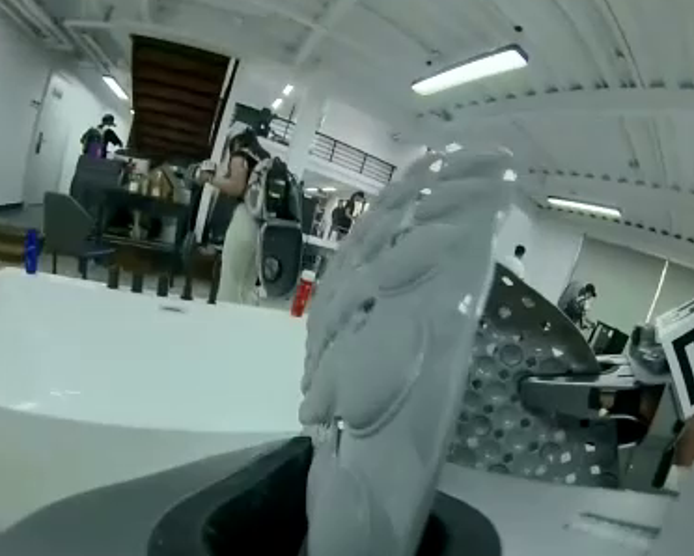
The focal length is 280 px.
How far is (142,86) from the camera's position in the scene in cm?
287.6

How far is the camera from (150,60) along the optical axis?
100.26 inches

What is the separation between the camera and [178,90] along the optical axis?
10.165 feet

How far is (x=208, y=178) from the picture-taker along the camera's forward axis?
153.6cm

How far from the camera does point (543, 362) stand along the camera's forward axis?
24.4cm

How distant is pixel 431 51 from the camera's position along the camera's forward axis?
225.5 centimetres

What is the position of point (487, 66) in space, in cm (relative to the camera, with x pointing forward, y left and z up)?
(176.9, -107.7, 159.6)

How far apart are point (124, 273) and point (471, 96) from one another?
14.212 ft

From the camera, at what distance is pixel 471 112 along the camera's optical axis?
3.048m

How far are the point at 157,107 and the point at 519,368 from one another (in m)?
4.904

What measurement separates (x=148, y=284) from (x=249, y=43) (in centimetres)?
288.1

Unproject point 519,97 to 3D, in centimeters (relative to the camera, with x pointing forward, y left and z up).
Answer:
(244.0, -178.5, 185.5)

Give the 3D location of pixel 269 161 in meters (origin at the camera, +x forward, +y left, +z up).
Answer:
(1.557, 0.443, 0.690)

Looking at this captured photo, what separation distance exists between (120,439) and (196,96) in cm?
438.4

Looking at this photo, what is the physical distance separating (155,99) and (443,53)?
3699 mm

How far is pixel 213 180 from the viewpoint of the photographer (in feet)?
5.071

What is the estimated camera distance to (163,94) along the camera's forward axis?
10.107 feet
